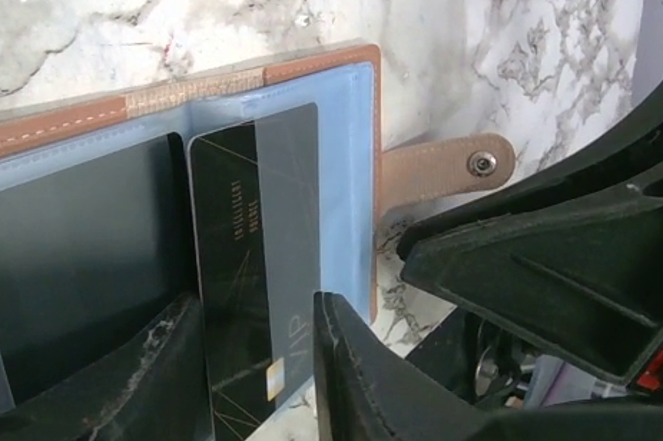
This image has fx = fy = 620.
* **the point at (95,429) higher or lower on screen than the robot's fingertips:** Lower.
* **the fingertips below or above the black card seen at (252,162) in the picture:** Below.
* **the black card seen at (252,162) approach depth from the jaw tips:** 2.7 cm.
